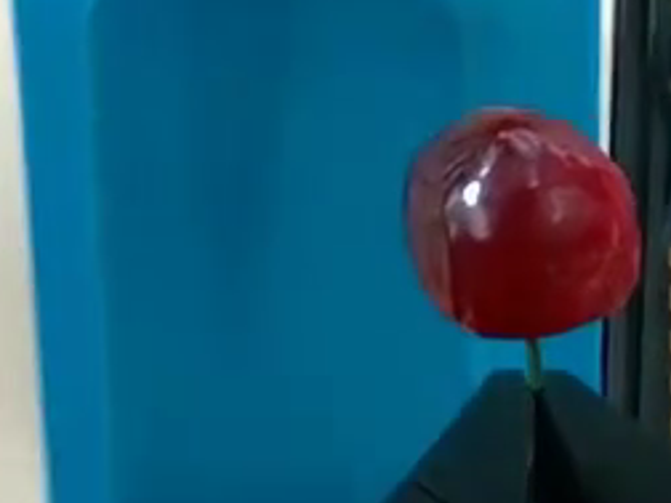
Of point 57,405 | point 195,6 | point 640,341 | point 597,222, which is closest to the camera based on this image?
point 597,222

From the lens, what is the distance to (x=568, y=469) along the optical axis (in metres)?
0.08

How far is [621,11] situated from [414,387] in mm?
140

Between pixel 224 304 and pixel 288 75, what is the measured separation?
0.07 meters

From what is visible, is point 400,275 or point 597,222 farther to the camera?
point 400,275

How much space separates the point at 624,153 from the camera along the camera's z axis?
27.9cm

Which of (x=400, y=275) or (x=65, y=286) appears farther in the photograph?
(x=400, y=275)

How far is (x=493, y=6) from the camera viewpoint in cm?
24.2

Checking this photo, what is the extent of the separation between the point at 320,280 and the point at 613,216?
18.1 centimetres

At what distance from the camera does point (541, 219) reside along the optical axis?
8.1 cm

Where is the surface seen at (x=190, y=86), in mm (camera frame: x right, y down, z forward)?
(-39, -46, 248)

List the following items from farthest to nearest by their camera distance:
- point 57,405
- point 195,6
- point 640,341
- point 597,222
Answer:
point 640,341 → point 195,6 → point 57,405 → point 597,222

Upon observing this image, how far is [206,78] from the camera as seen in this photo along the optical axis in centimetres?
24.9

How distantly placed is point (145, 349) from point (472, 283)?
7.08 inches

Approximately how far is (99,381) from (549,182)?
0.19 m

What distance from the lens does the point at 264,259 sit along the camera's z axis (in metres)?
0.26

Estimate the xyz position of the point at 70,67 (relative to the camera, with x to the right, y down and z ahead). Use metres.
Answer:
(-0.064, -0.045, 0.224)

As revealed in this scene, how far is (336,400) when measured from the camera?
26.2 centimetres

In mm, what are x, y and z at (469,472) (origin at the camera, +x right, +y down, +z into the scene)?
(12, 19, 75)

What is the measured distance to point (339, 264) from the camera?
261mm

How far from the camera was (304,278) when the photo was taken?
259 mm

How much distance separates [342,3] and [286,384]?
112 mm

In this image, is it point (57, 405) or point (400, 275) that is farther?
point (400, 275)
